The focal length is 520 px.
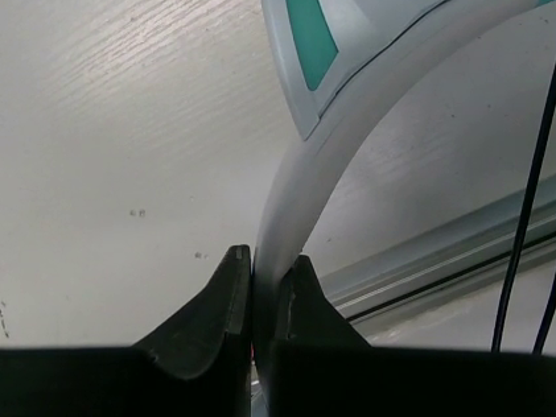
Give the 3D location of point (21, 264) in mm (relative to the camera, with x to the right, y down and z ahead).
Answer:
(-151, 33, 310)

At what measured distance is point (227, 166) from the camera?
26.9 cm

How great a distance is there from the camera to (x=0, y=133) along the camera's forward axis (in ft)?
0.898

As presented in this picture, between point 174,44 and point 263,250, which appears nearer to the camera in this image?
point 263,250

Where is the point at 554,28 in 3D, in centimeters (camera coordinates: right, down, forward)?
(12.2, -8.0, 22.4)

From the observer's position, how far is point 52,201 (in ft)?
0.947

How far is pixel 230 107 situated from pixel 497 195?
142 mm

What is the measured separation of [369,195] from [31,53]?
182mm

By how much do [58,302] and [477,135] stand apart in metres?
0.259

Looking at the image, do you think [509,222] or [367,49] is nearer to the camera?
[367,49]

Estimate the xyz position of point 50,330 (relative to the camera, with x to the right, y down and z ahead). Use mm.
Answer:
(-143, 77, 331)

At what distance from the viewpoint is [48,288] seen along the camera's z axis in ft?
1.036

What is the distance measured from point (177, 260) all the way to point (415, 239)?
0.437ft

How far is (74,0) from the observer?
9.45 inches

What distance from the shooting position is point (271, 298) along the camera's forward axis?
124 mm

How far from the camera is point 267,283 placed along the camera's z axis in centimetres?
12.0

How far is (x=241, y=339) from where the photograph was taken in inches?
3.33

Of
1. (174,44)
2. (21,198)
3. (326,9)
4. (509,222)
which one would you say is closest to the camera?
(326,9)

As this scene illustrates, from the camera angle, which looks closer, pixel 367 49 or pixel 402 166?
pixel 367 49

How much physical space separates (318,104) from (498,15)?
4.1 cm

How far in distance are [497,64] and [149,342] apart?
212mm

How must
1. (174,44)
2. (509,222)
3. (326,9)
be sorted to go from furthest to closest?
(509,222) → (174,44) → (326,9)

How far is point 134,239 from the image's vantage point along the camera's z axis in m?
0.295
